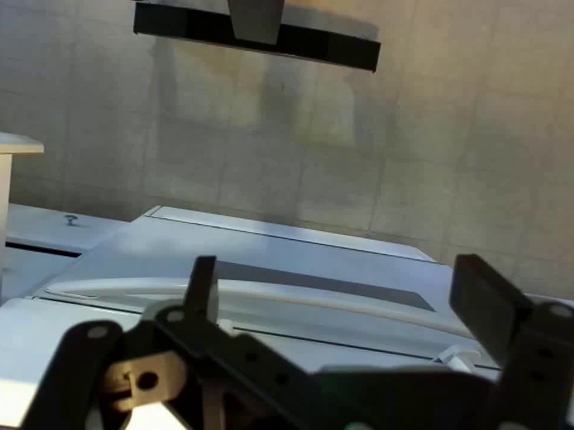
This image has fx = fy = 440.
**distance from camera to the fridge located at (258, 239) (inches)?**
37.1

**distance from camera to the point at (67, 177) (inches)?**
48.3

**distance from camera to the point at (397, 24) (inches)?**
48.0

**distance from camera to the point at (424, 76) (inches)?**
49.0

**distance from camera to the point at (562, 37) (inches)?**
49.3

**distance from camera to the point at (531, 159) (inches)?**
51.3

